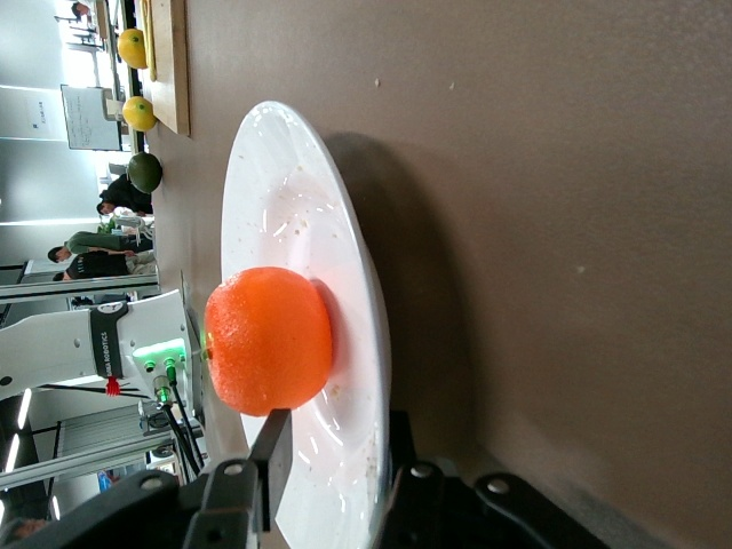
Query: Is the spot at pixel (x=510, y=303) farther from the camera than the spot at pixel (x=176, y=382)?
Result: No.
Query: Give the 3D distance separating the spot at pixel (x=510, y=303) and the spot at pixel (x=596, y=380). (Unit: millimeters) Reply in plain English.
Result: Approximately 31 mm.
Query: camera to the spot at pixel (x=86, y=324) distance pls
(Unit: millimeters) Reply in plain English.
Result: Looks like 691 mm.
Query: What is the Euclidean distance between the spot at pixel (x=495, y=432) and the spot at pixel (x=87, y=347) (millimeters)? Reply in plain English.
Result: Straight line: 728 mm.
Query: What's the distance between the spot at pixel (x=288, y=62) and the spot at pixel (x=176, y=382) (millimeters)? Reply in plain English.
Result: Around 602 mm.
Query: What's the camera depth reading for the spot at pixel (x=87, y=347) (millimeters)? Reply in plain English.
Result: The camera is 684 mm from the spot at pixel (x=87, y=347).
Query: Checking: how far is the spot at pixel (x=288, y=62) from my camera right now (millimeters)? Reply in plain English.
Result: The depth is 260 mm.
Query: If I'm looking through this camera, how far away is the spot at pixel (x=596, y=380) (millimeters)? Reply in plain English.
Result: Maybe 107 mm.
